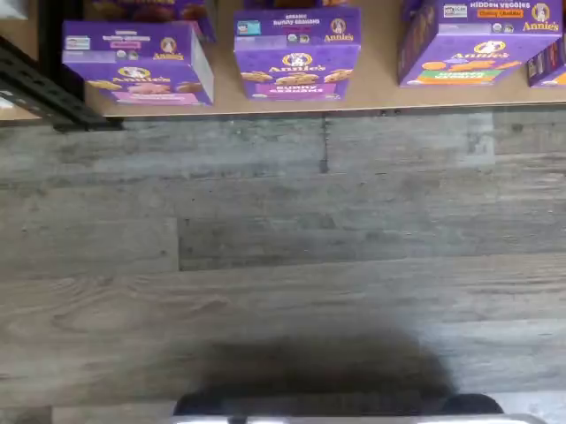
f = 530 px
> what depth is point (256, 142) at
Give it in millimeters.
844 millimeters
> Along the viewing direction, how far away is point (6, 85) in millimeters?
615 millimeters
> Please compute the straight-line distance between point (6, 85) and point (368, 390). Give it in millimeters.
641 millimeters
> Camera distance of point (543, 148) in millimeters?
842 millimeters
